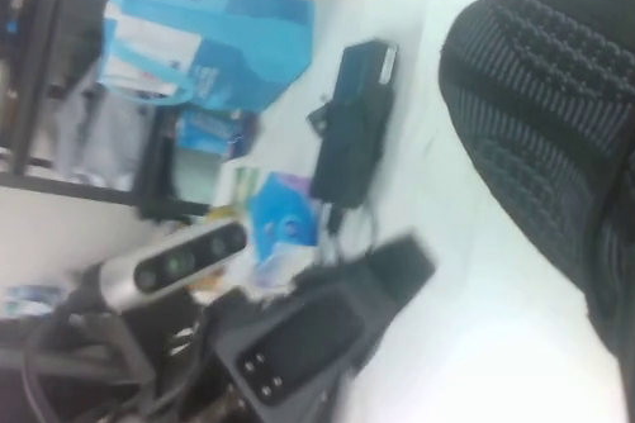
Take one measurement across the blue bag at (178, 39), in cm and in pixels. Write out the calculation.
Actual size ≈ 31.6 cm
Endpoints: (105, 23), (305, 67)
Size in pixels = √((305 − 105)² + (67 − 23)²) = 205 px
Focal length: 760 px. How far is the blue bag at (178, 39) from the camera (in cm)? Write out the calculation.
Distance from the camera = focal length × actual size / size in pixels = 760 × 31.6 / 205 = 117.2 cm
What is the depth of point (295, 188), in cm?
99.4
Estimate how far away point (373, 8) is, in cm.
104.4
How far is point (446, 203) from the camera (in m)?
0.76
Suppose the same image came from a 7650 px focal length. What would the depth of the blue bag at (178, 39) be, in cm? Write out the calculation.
Distance from the camera = focal length × actual size / size in pixels = 7650 × 31.6 / 205 = 1179.2 cm
